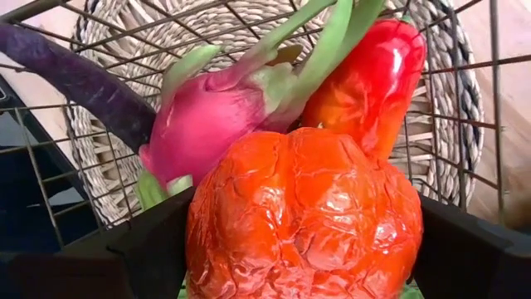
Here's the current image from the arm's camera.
The wrinkled orange-red pumpkin is the target. Which way does the dark purple eggplant have to move in the image to reach it, right or left?
right
From the camera's viewpoint, does the wrinkled orange-red pumpkin sit closer or farther than the dark purple eggplant?
closer
With respect to the picture, does the wrinkled orange-red pumpkin head down or up to reach the dark purple eggplant?
up
